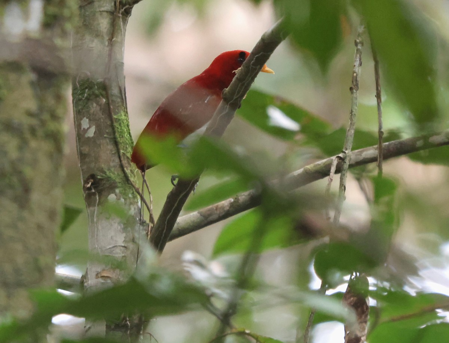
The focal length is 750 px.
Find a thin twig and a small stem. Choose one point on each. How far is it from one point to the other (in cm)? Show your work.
Thin twig: at (217, 128), depth: about 78.6 cm
Small stem: at (351, 126), depth: about 75.1 cm
Offset in the image plane: about 13.4 cm
Depth offset = 78.6 - 75.1 = 3.5 cm
Distance = sqrt(offset in the image plane^2 + depth offset^2) = sqrt(13.4^2 + 3.5^2) = 13.8 cm
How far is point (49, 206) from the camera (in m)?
0.728
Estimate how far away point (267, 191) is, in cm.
45.5
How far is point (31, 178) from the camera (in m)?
0.723
